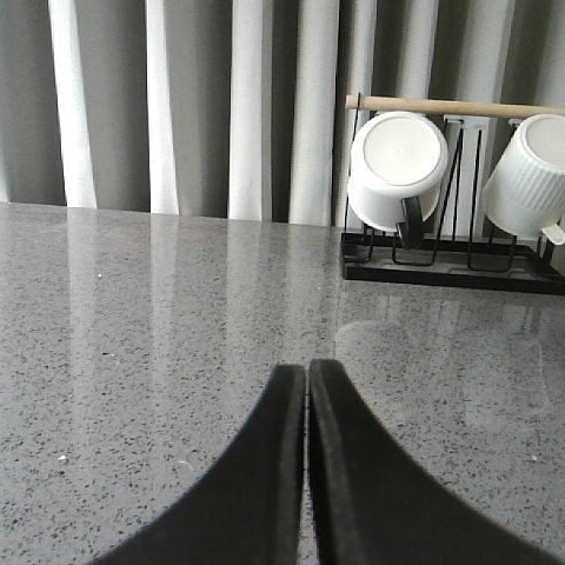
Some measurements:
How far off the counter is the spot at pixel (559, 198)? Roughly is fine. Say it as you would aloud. Ten centimetres
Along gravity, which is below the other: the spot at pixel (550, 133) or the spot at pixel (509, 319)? The spot at pixel (509, 319)
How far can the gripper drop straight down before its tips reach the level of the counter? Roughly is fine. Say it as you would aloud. Thirteen centimetres
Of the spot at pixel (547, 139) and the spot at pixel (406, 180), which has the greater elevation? The spot at pixel (547, 139)
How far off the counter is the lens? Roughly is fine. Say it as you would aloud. Twenty centimetres
